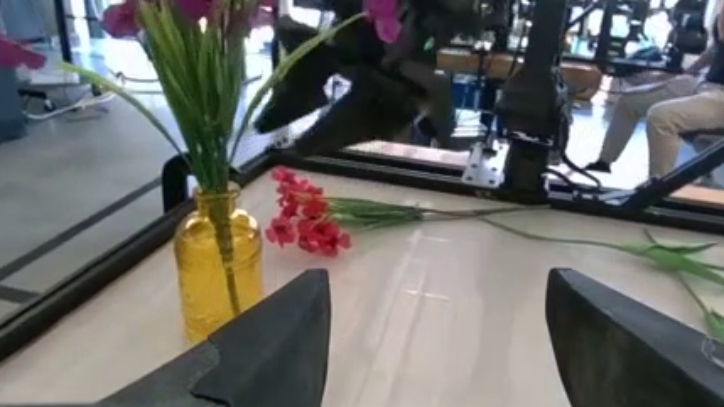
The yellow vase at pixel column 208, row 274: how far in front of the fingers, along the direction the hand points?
Approximately 0.258 meters.
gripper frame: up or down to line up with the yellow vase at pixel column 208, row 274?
Down.
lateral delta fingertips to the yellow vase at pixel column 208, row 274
Left 0.142 meters.
